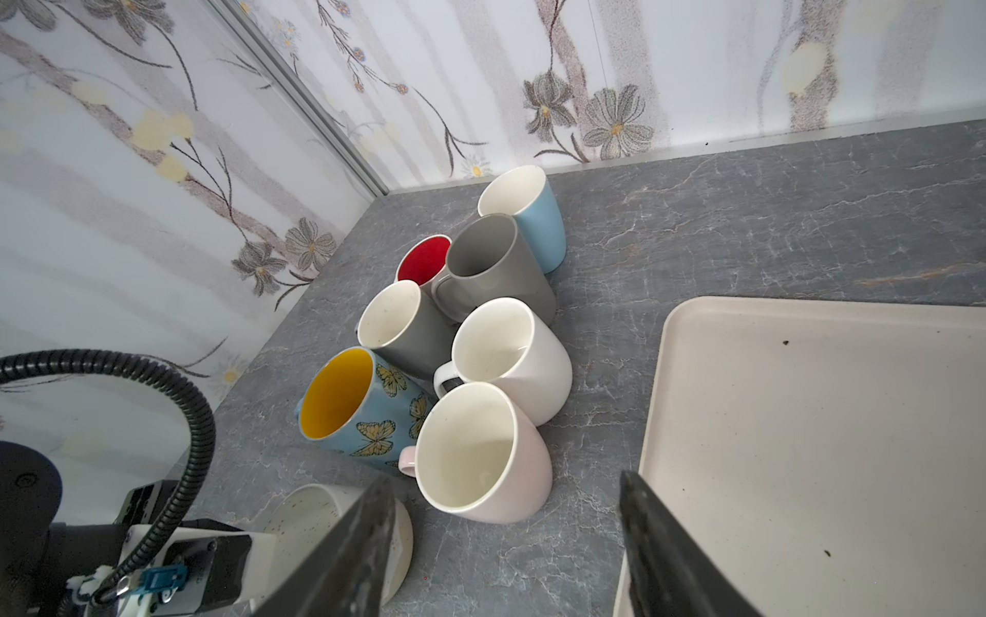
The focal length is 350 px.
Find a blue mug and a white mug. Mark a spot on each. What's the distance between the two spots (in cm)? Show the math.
Blue mug: at (535, 211), depth ~ 36.4 cm
White mug: at (508, 348), depth ~ 34.1 cm
Gap in the image plane ~ 13.4 cm
Depth gap = 36.4 - 34.1 = 2.3 cm
Distance = sqrt(gap in the image plane**2 + depth gap**2) = sqrt(13.4**2 + 2.3**2) = 13.6 cm
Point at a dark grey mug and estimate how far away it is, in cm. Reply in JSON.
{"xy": [480, 253], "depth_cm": 37.7}
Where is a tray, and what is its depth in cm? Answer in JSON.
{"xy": [813, 459], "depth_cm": 22.8}
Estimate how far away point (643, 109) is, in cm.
47.1
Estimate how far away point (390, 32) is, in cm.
54.6
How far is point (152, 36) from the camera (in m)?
0.55
